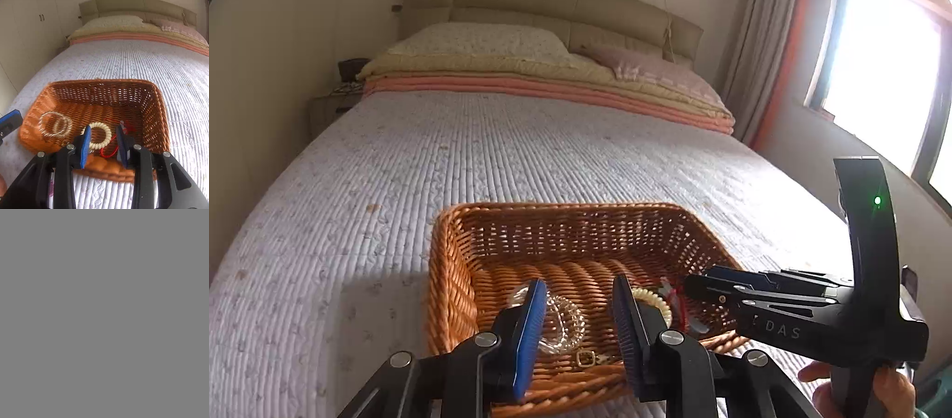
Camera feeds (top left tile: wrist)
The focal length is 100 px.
Could you estimate how far the orange wicker basket at column 156, row 112 is from the camera in inches? Format: JSON -> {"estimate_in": 6.1}
Could you estimate how far point column 24, row 79 is from the camera in inches? Format: JSON -> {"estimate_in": 36.8}
Could you estimate how far point column 145, row 57 is from the camera in inches? Format: JSON -> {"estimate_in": 17.1}
Could you estimate how far point column 154, row 51 is from the camera in inches? Format: JSON -> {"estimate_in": 19.9}
Could you estimate how far point column 176, row 144 is from the camera in inches? Format: JSON -> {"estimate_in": 6.1}
